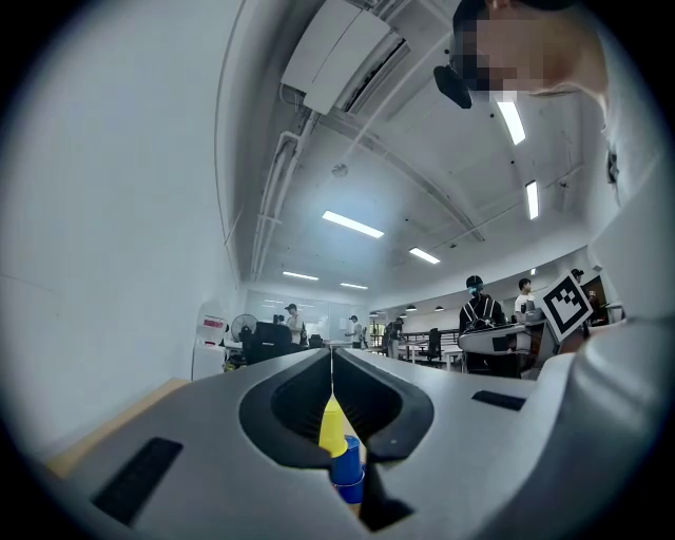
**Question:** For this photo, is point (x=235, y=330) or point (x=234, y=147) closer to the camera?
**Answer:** point (x=234, y=147)

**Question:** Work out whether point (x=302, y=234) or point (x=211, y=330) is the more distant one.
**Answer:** point (x=302, y=234)

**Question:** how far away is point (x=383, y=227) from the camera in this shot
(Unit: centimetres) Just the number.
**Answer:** 391

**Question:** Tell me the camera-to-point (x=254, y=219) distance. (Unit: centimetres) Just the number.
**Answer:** 343

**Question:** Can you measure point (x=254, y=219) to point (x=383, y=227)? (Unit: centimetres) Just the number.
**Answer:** 317

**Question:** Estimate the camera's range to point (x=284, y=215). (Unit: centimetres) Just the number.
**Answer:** 364

